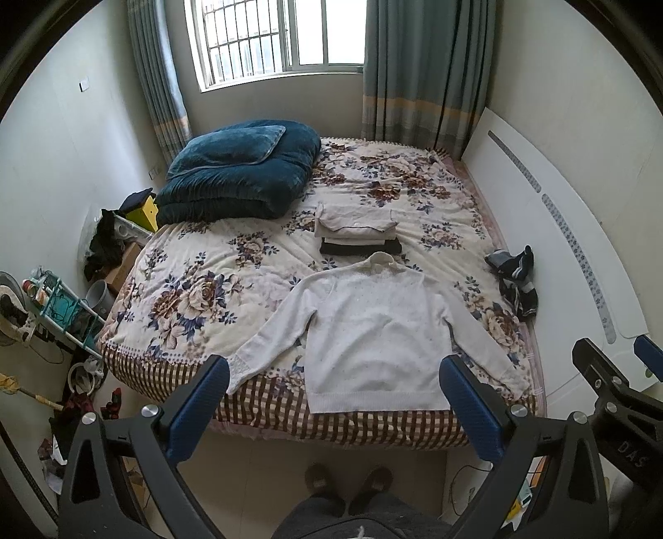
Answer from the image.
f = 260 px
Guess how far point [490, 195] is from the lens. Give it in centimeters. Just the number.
127.0
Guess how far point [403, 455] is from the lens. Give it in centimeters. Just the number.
96.3
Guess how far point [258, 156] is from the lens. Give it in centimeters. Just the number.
110.6
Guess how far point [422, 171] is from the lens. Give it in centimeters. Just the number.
141.1
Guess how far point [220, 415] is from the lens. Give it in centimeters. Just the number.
66.5
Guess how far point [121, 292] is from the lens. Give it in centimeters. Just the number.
90.6
